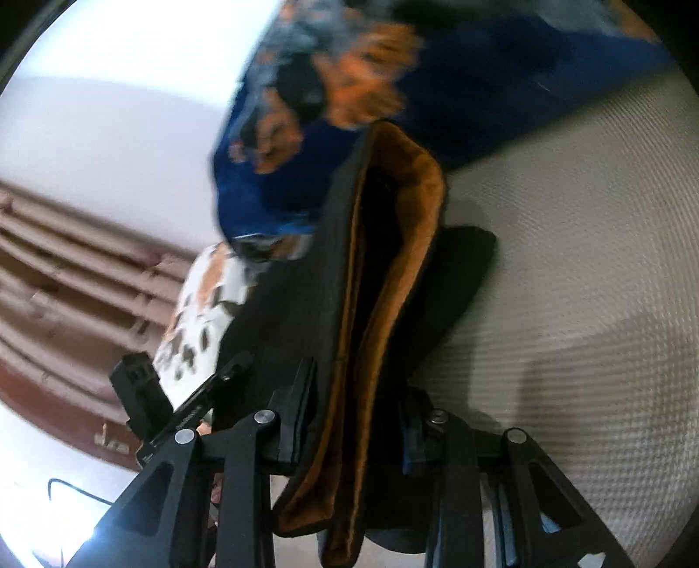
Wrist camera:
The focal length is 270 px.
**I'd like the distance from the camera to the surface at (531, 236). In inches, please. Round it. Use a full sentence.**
The surface at (531, 236) appears at a camera distance of 4 in.

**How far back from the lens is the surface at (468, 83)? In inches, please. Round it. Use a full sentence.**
The distance between the lens and the surface at (468, 83) is 4 in.

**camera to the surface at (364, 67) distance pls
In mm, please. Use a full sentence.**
The surface at (364, 67) lies at roughly 113 mm from the camera.

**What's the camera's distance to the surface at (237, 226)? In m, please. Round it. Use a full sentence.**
Seen from the camera, the surface at (237, 226) lies at a depth of 0.36 m.

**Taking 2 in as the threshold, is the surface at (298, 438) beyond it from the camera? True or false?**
True.

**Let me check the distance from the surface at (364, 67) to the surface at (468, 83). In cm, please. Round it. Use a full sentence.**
The vector from the surface at (364, 67) to the surface at (468, 83) has a length of 6 cm.

